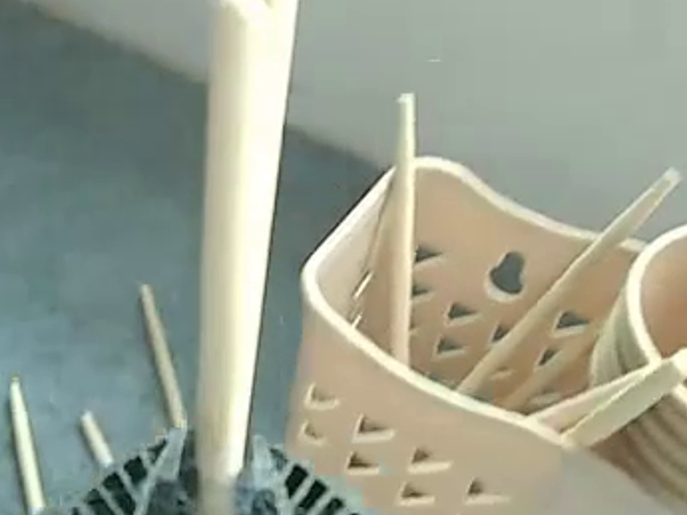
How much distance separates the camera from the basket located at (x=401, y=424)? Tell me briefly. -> I'd estimate 22 centimetres.
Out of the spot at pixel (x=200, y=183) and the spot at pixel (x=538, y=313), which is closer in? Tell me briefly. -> The spot at pixel (x=538, y=313) is the nearer one.
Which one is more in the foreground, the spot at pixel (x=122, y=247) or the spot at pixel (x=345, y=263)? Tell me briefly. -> That would be the spot at pixel (x=345, y=263).
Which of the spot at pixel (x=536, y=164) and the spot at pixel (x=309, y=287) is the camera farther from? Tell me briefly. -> The spot at pixel (x=536, y=164) sits farther back.
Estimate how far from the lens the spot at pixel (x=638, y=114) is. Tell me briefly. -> Approximately 46 centimetres.
